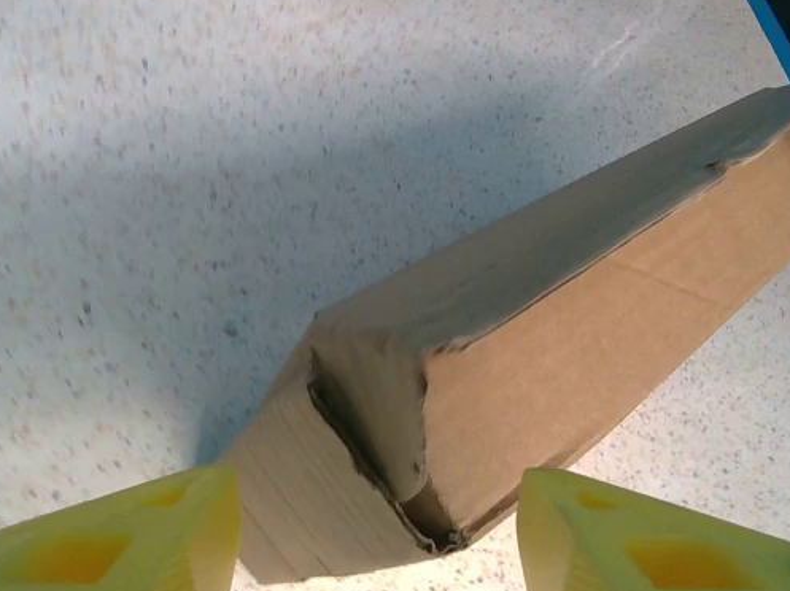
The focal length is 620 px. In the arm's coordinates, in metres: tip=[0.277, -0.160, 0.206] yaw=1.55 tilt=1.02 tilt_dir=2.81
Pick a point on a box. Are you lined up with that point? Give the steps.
Box: at (561, 351)
Spot straight below the gripper: (170, 549)
Offset right in the picture ≈ 0.060 m
Offset up in the picture ≈ 0.039 m
Picture right, in the arm's axes = (cos(yaw), sin(yaw)) = (cos(1.55), sin(1.55)) = (0.021, 1.000)
Picture up, in the arm's axes = (-sin(yaw), cos(yaw)) = (-1.000, 0.021)
Move = offset right · picture right + offset up · picture up = 0.060 · (0.021, 1.000) + 0.039 · (-1.000, 0.021) = (-0.038, 0.061) m
Goal = tip + move = (0.277, -0.160) + (-0.038, 0.061) = (0.239, -0.099) m
Length of the move = √((-0.038)² + 0.061²) = 0.072 m
Lined up (within 0.02 m)? 0.072 ≥ 0.02, so no
